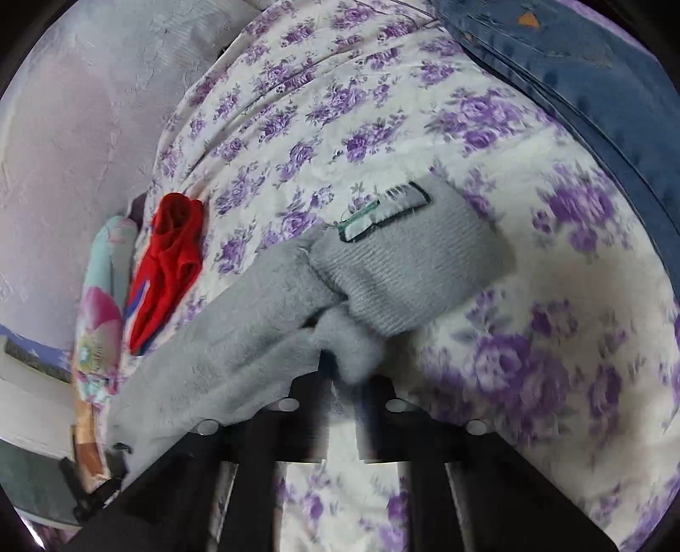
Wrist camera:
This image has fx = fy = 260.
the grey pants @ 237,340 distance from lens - 0.117 meters
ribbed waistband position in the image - 408,272
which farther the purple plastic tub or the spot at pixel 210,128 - Not in frame
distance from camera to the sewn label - 0.107 meters
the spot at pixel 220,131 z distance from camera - 0.302 meters
